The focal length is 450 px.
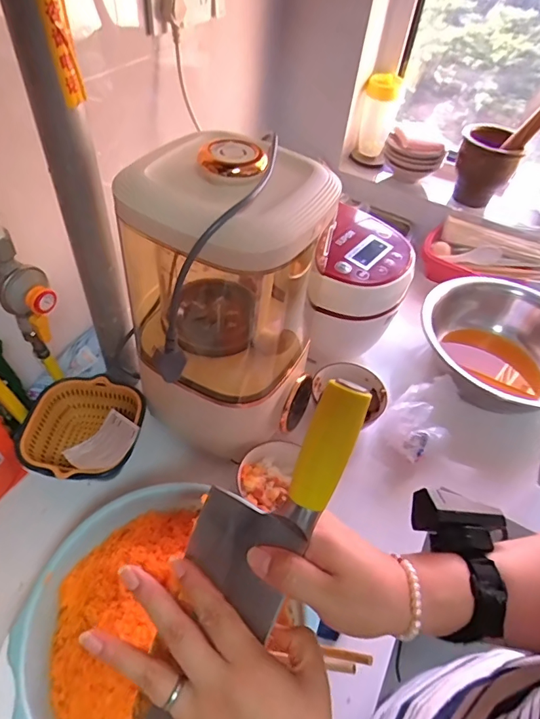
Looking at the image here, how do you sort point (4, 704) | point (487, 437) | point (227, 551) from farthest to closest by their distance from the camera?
point (487, 437) → point (4, 704) → point (227, 551)

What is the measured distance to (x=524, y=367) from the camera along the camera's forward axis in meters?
0.940

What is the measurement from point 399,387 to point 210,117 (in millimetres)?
941

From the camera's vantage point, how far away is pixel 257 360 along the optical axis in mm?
589

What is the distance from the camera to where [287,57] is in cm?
98.1

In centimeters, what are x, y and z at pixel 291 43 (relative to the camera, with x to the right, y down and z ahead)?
(4.5, -67.4, 96.5)

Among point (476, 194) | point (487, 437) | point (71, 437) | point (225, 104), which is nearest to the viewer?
point (71, 437)

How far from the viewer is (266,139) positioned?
1.615 feet

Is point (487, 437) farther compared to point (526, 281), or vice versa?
point (526, 281)

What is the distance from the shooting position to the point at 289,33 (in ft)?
3.110

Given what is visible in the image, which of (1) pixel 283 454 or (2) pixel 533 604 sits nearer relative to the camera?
(2) pixel 533 604

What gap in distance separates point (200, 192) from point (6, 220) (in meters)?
0.464

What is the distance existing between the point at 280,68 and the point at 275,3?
0.404 feet

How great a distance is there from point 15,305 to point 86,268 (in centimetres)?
9.5

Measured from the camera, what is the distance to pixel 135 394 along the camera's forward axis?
0.653 m

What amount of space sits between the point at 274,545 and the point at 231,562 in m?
0.040

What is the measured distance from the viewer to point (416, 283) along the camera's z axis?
3.312 feet

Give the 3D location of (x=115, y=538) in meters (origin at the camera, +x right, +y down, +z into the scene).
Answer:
(-0.173, 0.200, 0.505)

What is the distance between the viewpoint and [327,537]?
0.999 feet

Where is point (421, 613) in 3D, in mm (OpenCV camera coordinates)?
(101, 170, 303)

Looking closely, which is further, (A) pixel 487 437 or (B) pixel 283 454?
(A) pixel 487 437

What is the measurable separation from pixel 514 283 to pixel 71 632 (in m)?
0.919

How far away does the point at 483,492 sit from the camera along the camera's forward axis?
2.747 feet
